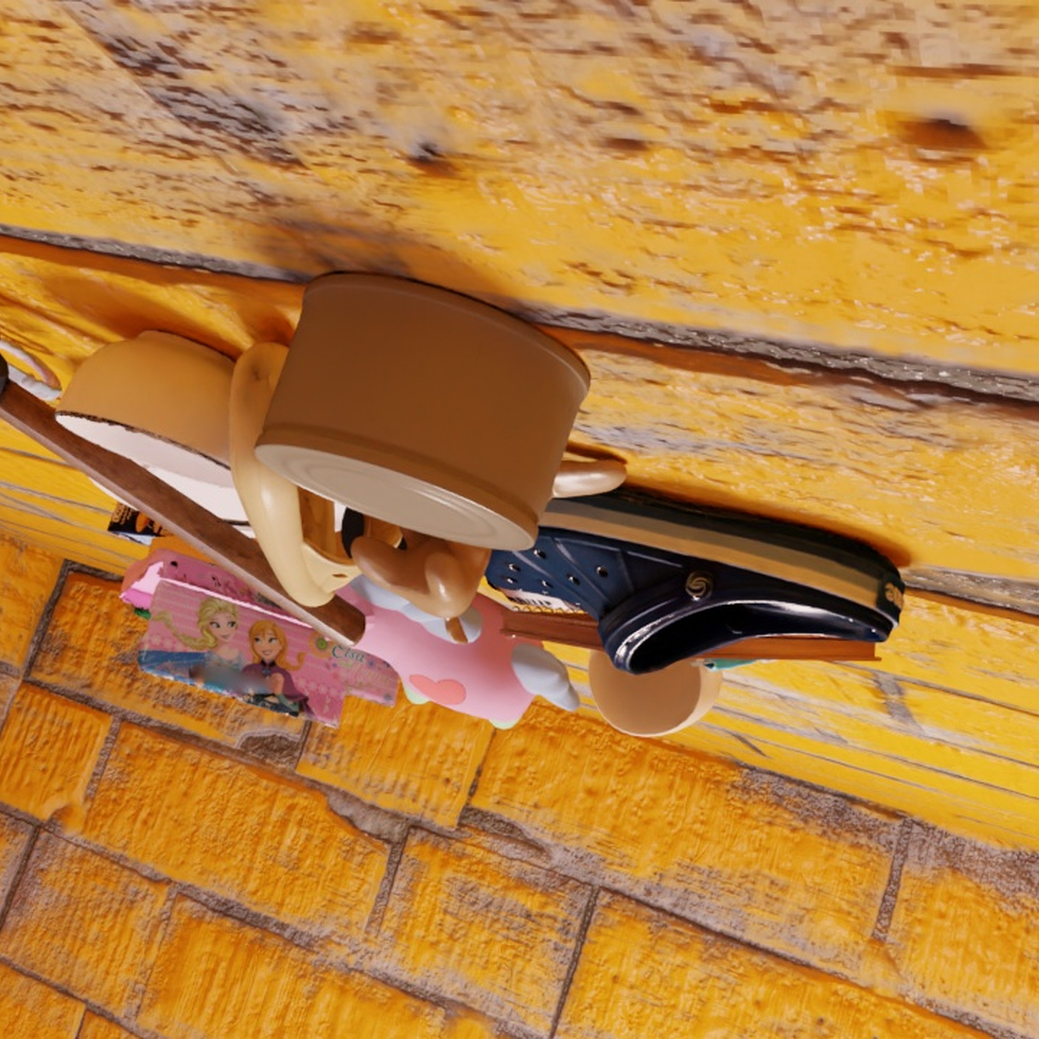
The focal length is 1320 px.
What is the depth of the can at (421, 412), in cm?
55.9
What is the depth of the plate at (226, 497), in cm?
91.5
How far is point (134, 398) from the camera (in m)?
0.701
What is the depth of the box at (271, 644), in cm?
108.1
